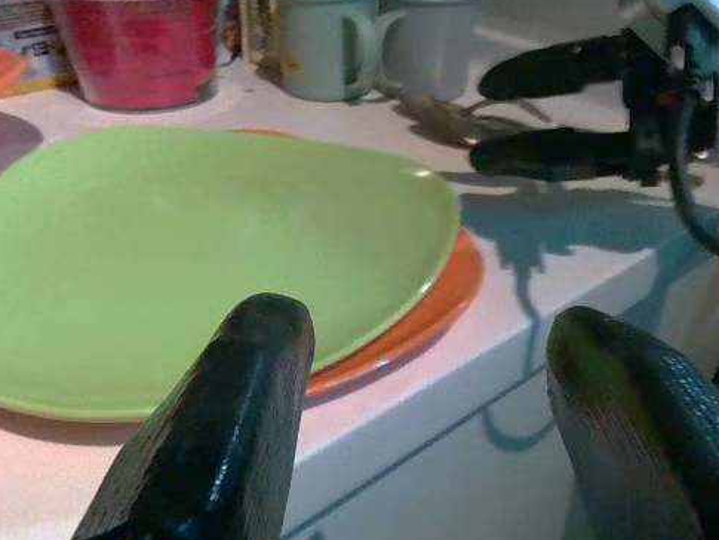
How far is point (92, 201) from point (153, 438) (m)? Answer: Point (92, 201) and point (153, 438) sit about 0.283 m from each other.
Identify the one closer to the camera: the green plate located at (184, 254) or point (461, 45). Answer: When the green plate located at (184, 254) and point (461, 45) are compared by distance to the camera, the closer is the green plate located at (184, 254).
